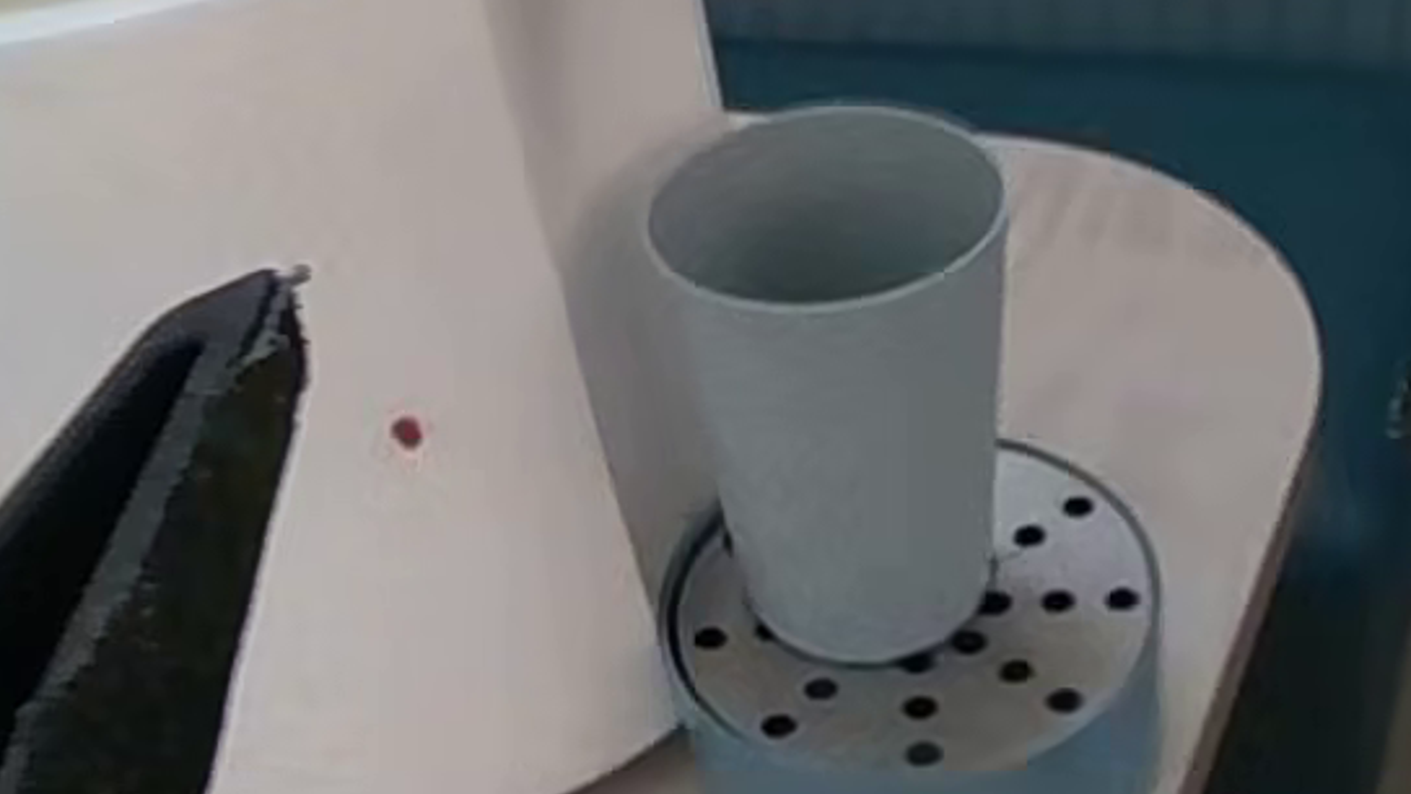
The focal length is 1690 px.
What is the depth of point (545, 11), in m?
0.344
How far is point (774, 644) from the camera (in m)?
0.409
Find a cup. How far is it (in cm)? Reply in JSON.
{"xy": [828, 224], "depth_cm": 38.9}
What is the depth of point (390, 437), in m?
0.360
